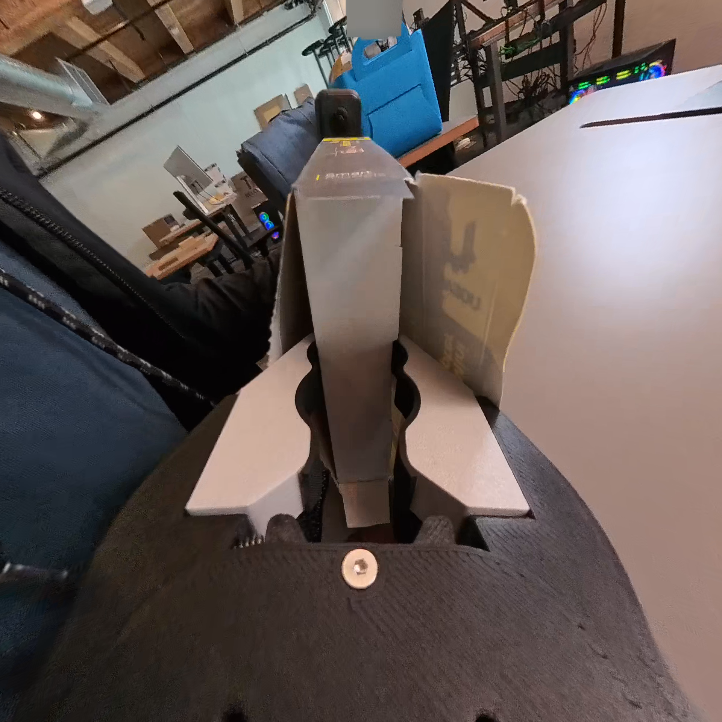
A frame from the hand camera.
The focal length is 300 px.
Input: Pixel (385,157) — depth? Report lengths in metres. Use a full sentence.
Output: Measured from the camera, pixel (385,157) is 0.125m away.
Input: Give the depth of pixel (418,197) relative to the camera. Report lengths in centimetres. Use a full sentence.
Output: In camera coordinates, pixel (418,197) has a depth of 10.0cm.
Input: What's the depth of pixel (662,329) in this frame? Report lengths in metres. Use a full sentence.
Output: From the lens, pixel (662,329) is about 0.194m away.
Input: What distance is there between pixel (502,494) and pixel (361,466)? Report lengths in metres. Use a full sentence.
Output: Going straight from pixel (502,494) to pixel (361,466) covers 0.095m.
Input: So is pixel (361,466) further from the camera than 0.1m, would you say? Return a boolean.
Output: true
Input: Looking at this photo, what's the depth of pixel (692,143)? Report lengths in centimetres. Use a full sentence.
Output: From the viewpoint of this photo, pixel (692,143) is 33.7cm away.
